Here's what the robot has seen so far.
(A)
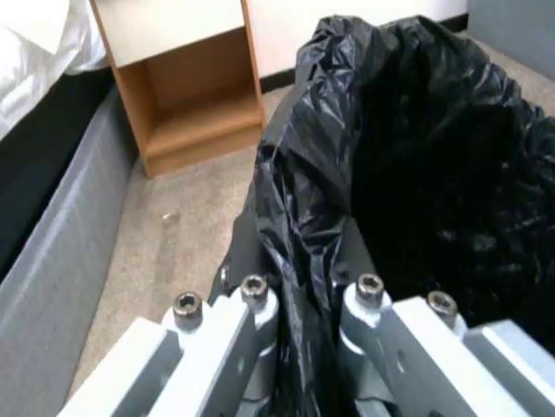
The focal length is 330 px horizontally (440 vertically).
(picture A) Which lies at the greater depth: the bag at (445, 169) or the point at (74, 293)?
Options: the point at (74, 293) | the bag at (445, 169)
the point at (74, 293)
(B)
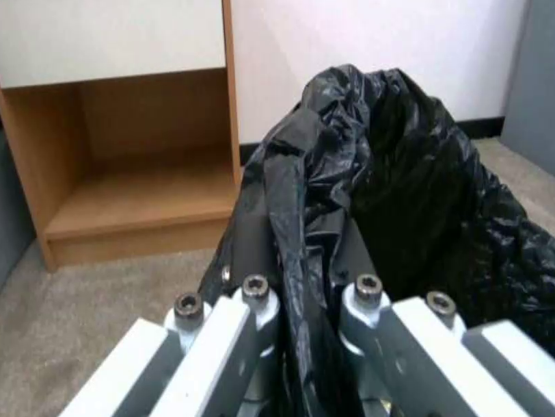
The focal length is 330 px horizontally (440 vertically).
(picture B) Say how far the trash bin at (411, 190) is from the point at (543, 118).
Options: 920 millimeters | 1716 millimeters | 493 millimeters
920 millimeters
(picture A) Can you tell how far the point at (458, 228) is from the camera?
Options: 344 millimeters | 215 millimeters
215 millimeters
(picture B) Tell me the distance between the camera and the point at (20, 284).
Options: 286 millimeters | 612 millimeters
612 millimeters
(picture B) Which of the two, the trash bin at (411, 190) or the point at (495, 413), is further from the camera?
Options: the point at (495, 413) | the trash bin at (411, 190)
the trash bin at (411, 190)
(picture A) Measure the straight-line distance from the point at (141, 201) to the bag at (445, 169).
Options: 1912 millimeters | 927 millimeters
927 millimeters
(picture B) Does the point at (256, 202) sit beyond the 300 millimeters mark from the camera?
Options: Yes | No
No
